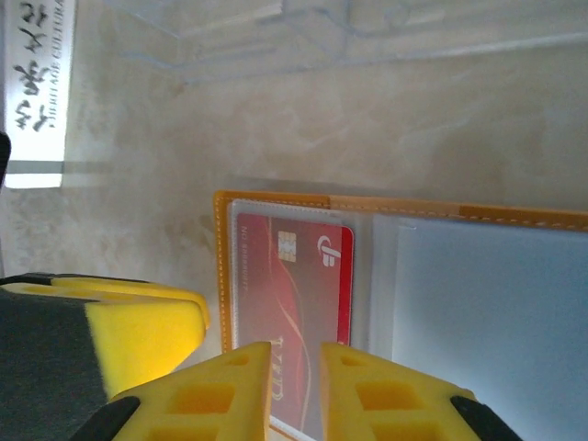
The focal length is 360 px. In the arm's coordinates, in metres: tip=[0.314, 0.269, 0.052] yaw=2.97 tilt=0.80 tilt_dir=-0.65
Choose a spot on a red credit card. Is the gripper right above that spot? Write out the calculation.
Red credit card: pixel (292, 264)
Going straight down, the gripper lands at: (361, 325)
Offset right in the image ≈ -0.029 m
Offset up in the image ≈ 0.016 m
Image right, in the arm's axes = (cos(yaw), sin(yaw)) = (cos(2.97), sin(2.97)) = (-0.985, 0.171)
Image up, in the arm's axes = (-sin(yaw), cos(yaw)) = (-0.171, -0.985)
Move = offset right × image right + offset up × image up = -0.029 × (-0.985, 0.171) + 0.016 × (-0.171, -0.985) = (0.026, -0.021) m
Target = tip + move = (0.314, 0.269) + (0.026, -0.021) = (0.340, 0.248) m
Distance to move = √(0.026² + (-0.021)²) = 0.033 m
Lined up (within 0.02 m)? 0.033 ≥ 0.02, so no
